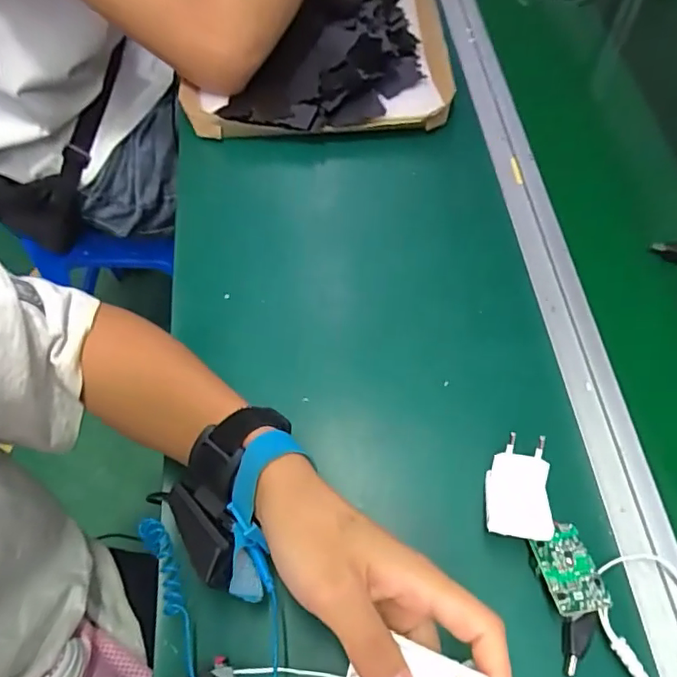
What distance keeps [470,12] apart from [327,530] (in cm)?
65.6

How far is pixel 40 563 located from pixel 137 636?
0.113 metres

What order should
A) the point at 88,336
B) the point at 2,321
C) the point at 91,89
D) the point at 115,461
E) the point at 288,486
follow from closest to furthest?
1. the point at 288,486
2. the point at 2,321
3. the point at 88,336
4. the point at 91,89
5. the point at 115,461

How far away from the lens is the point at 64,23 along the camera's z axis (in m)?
0.689

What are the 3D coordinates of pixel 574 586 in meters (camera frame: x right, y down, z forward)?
(0.142, 0.150, 0.304)

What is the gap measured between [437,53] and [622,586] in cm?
54.5

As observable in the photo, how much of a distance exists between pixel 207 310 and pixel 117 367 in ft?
0.767

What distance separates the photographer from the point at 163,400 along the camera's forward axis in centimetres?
32.9

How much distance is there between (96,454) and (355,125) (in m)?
0.873

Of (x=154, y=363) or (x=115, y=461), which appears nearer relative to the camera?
(x=154, y=363)

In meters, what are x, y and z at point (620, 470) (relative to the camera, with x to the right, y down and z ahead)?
(0.201, 0.096, 0.367)

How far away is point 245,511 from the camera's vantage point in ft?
0.915

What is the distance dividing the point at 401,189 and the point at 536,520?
0.337 meters

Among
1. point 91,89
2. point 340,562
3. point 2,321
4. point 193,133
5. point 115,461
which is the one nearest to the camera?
point 340,562

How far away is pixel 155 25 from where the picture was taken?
0.522 metres

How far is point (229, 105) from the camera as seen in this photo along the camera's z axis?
1.917 ft

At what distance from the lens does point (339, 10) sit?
61.5cm

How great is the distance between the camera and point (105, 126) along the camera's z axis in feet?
2.648

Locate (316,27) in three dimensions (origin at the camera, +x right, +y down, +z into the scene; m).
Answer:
(-0.019, -0.317, 0.600)

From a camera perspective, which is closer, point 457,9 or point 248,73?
point 248,73

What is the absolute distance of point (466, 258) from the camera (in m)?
0.496

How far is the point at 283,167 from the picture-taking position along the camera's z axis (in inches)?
21.57
